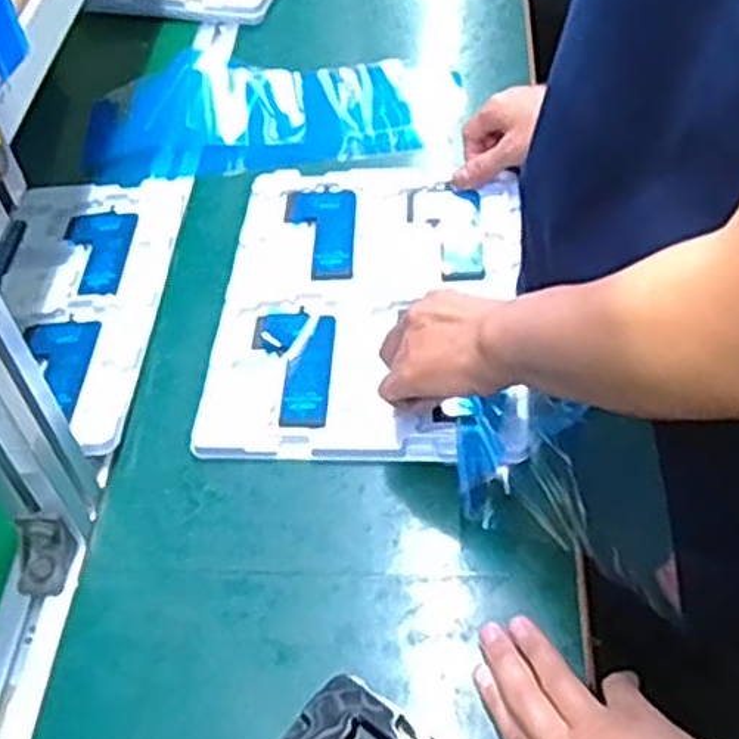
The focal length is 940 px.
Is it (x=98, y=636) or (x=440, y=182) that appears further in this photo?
(x=440, y=182)

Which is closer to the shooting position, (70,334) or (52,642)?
(52,642)

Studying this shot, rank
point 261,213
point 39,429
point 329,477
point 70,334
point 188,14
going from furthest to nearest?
point 188,14 > point 261,213 > point 70,334 > point 329,477 > point 39,429

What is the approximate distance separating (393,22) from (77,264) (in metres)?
0.454

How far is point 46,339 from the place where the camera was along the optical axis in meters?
0.694

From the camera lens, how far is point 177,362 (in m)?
0.681

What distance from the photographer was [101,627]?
0.559m

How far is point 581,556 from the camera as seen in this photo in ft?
1.820

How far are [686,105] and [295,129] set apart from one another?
1.652 feet

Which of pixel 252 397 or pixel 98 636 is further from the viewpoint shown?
pixel 252 397

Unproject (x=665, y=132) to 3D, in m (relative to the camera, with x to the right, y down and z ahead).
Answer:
(0.129, -0.104, 0.407)

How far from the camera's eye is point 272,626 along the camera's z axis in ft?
1.795

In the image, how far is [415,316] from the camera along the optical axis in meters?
0.570

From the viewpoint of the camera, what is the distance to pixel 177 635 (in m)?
0.548

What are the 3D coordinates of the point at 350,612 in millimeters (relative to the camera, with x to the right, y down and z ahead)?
(-11, 139, 549)

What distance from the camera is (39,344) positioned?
0.691 m

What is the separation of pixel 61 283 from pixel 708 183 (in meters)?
0.510

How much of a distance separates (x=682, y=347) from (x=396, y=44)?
2.367 ft

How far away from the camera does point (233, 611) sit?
0.555 m

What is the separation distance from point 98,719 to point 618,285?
0.368m

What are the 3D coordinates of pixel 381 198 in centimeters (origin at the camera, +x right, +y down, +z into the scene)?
(1.0, -14.2, 77.5)

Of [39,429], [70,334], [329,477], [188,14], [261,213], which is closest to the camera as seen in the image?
[39,429]
